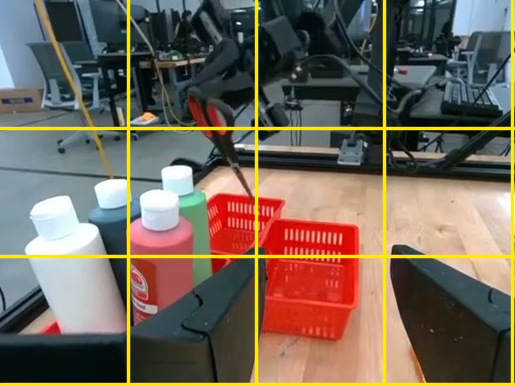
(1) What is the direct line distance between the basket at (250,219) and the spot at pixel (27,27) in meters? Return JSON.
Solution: {"answer_m": 6.55}
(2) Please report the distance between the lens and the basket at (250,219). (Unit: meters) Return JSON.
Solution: {"answer_m": 0.52}
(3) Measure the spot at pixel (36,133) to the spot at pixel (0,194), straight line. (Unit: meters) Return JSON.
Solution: {"answer_m": 2.00}
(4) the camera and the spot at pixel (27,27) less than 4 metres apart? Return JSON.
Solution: {"answer": false}
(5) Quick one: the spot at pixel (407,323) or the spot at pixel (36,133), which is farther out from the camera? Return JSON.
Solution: {"answer": "spot at pixel (36,133)"}
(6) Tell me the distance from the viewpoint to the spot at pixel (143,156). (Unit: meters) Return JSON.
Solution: {"answer_m": 3.65}
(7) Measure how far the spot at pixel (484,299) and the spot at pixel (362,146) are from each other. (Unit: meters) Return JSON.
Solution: {"answer_m": 0.72}
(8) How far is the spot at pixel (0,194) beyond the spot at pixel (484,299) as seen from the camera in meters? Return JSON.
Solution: {"answer_m": 2.91}
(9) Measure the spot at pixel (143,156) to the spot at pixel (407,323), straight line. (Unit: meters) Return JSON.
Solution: {"answer_m": 3.77}
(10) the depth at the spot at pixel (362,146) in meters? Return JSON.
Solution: {"answer_m": 0.75}
